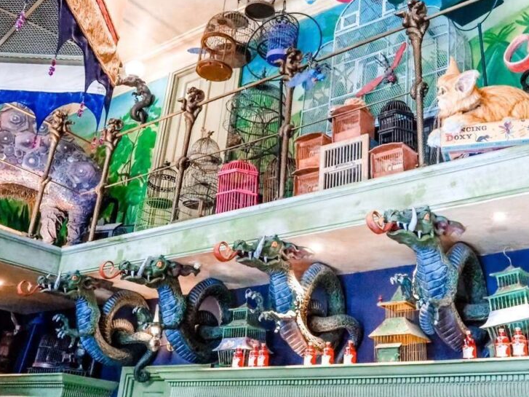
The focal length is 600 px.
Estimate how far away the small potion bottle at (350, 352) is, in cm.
388.8
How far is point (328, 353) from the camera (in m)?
3.740
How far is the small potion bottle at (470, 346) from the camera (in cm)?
346.1
